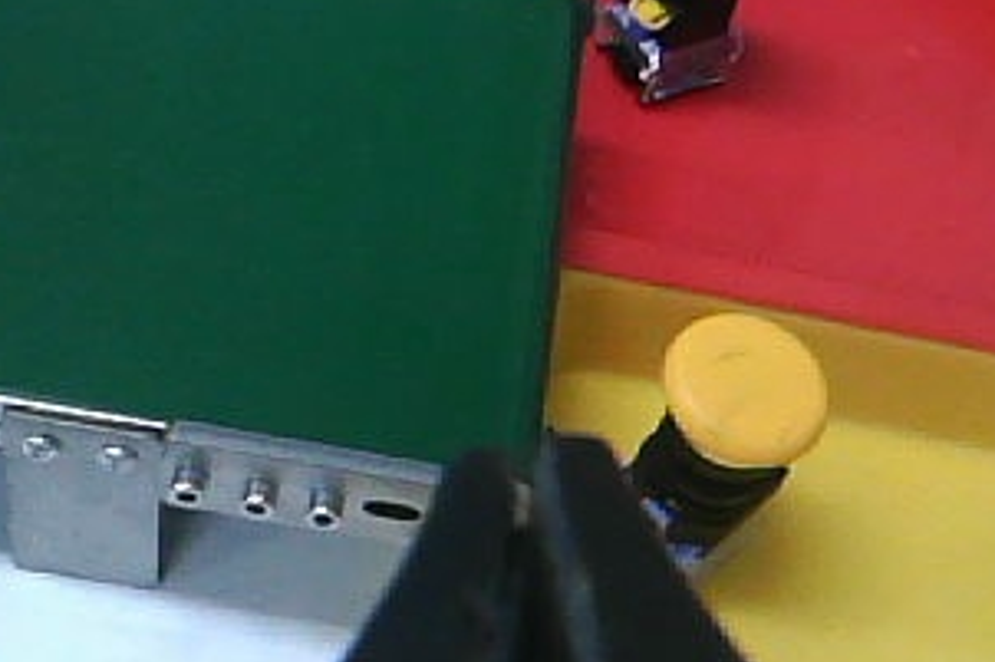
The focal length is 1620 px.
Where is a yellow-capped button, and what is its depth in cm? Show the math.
Pixel: (742, 380)
Endpoints: (667, 390), (825, 390)
Span in the image = 825 - 667 = 158 px
Physical span ≈ 3.5 cm
Depth = focal length * physical span / span in the image = 1620 * 3.5 / 158 = 35.9 cm
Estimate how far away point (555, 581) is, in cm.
9.2
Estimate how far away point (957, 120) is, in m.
0.525
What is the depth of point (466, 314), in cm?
36.0
